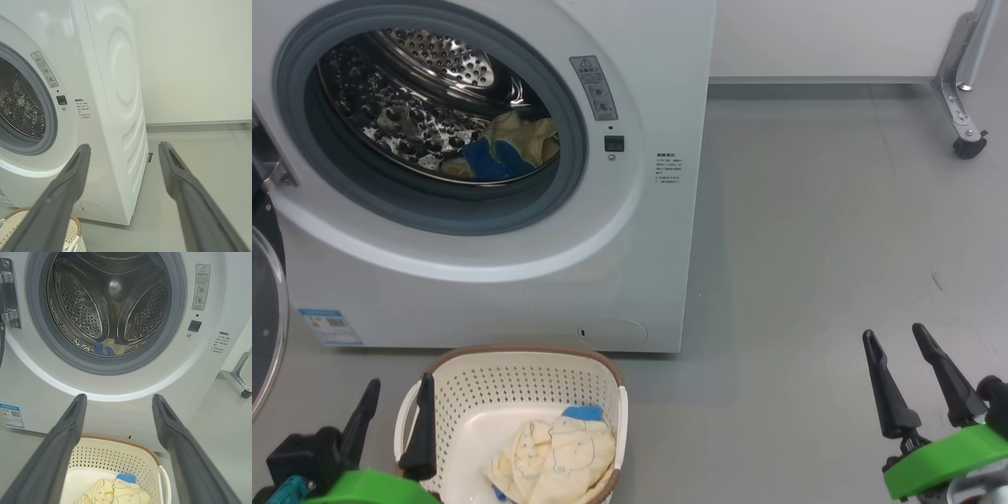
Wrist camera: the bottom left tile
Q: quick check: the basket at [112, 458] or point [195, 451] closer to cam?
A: point [195, 451]
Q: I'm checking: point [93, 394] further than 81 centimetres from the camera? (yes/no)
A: no
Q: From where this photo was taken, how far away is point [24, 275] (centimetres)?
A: around 32.1 centimetres
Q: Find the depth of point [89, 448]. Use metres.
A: around 0.511 metres
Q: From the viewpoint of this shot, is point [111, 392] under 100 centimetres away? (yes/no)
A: yes
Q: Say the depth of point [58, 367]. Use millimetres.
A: around 456 millimetres
